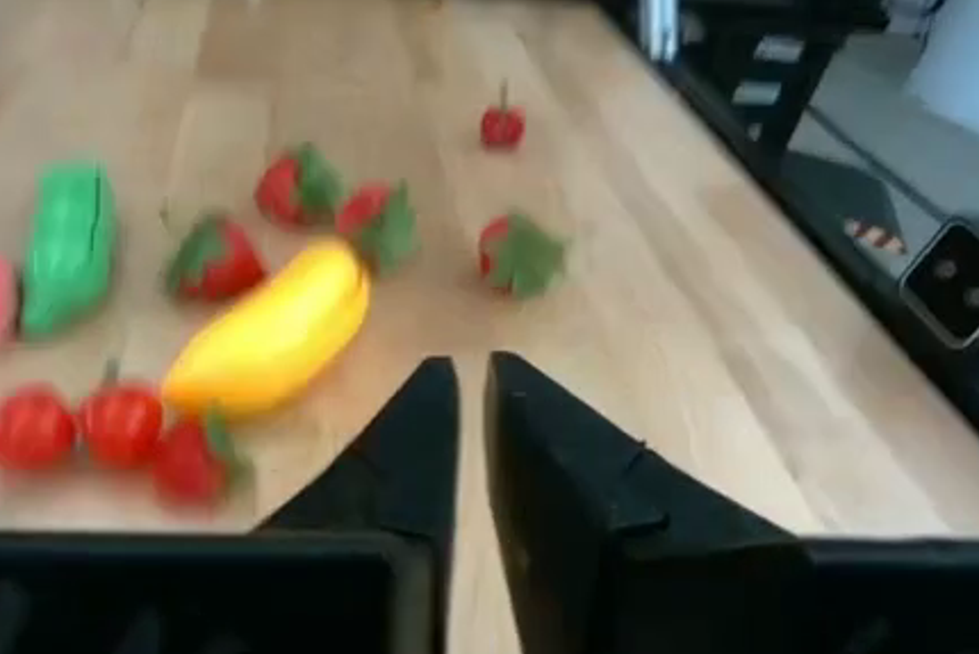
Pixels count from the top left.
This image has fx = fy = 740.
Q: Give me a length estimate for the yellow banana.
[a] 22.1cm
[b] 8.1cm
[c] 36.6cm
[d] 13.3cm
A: [b]
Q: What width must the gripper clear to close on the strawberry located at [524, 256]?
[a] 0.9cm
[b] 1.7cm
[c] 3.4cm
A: [c]
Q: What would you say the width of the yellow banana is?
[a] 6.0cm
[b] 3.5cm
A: [b]
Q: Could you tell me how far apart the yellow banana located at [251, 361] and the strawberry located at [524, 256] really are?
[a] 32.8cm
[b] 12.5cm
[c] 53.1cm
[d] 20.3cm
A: [b]
